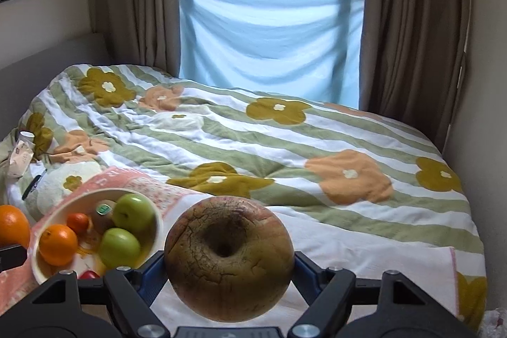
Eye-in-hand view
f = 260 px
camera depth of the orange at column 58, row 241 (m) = 0.286
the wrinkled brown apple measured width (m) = 0.061
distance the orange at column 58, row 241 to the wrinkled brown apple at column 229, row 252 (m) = 0.281
